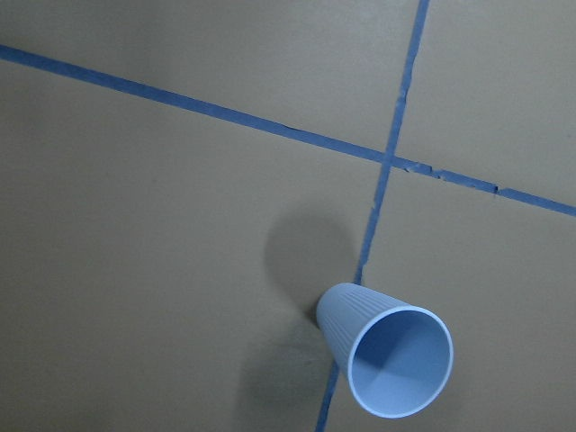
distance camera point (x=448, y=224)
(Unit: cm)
41.6 cm
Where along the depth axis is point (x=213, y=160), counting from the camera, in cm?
34.7 cm
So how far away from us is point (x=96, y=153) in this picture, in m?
0.322 m
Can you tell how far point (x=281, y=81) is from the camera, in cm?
35.3 cm
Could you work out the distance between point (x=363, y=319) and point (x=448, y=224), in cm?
17.4 cm
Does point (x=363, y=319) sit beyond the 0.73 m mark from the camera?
No
